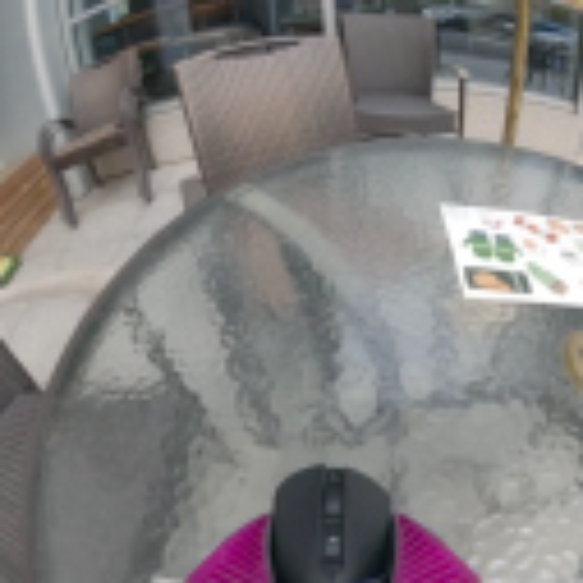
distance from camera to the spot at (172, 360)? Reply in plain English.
The depth of the spot at (172, 360) is 0.308 m.
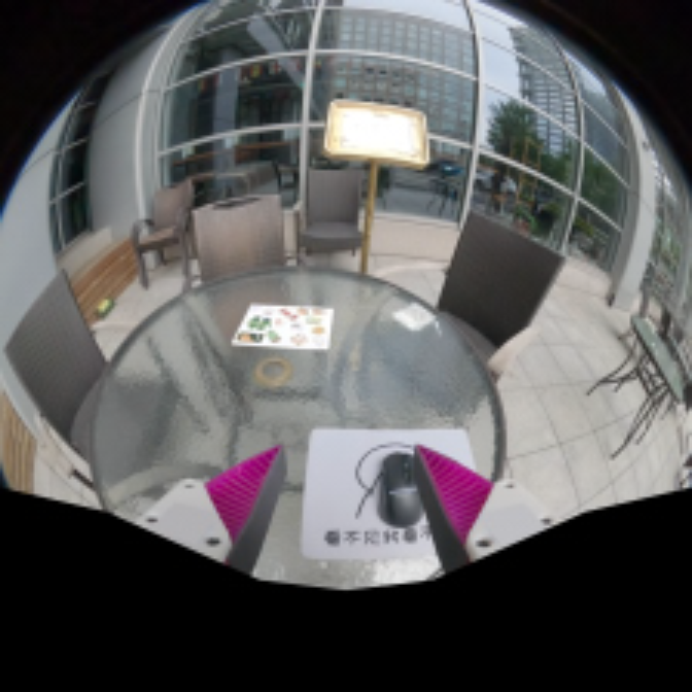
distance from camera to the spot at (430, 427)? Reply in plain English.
The depth of the spot at (430, 427) is 0.433 m.
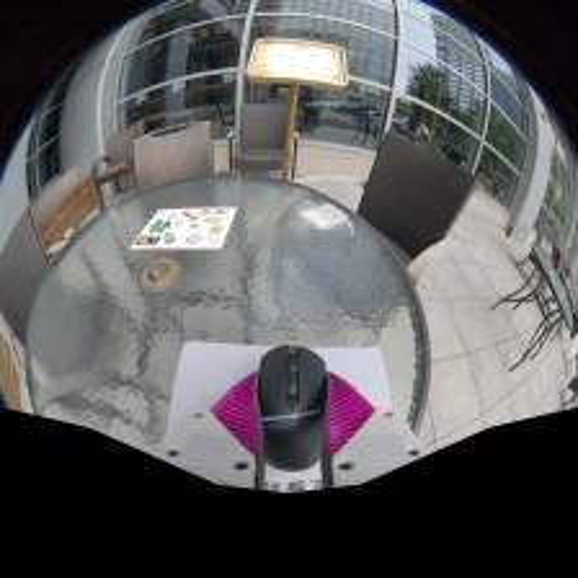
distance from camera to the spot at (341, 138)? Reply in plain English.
The depth of the spot at (341, 138) is 2.337 m.
